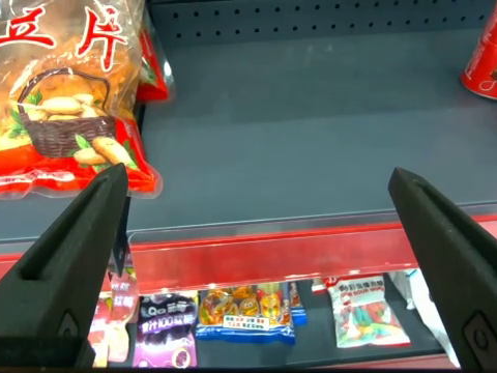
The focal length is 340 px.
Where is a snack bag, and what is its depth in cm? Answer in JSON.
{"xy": [243, 311], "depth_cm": 53.9}
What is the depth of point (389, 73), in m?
0.368
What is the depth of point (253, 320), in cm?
52.8
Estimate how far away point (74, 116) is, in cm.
23.3
